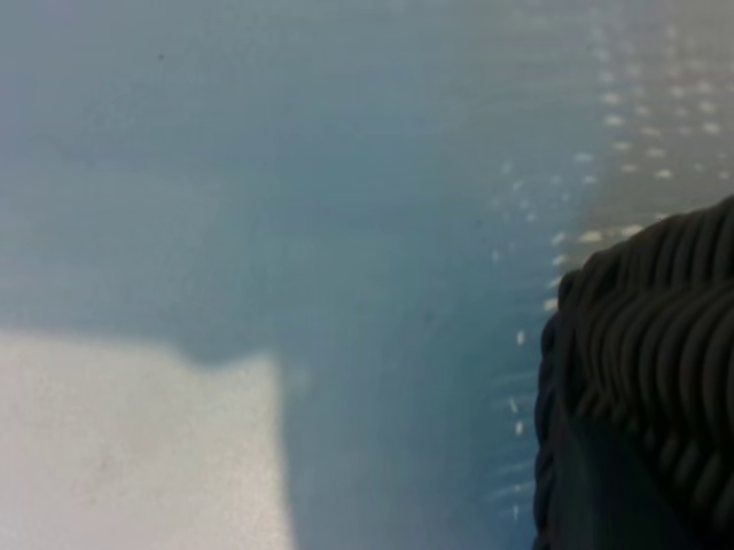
How far does the point at x=299, y=507 lie from the point of view of this shot?
It's about 19 centimeters away.

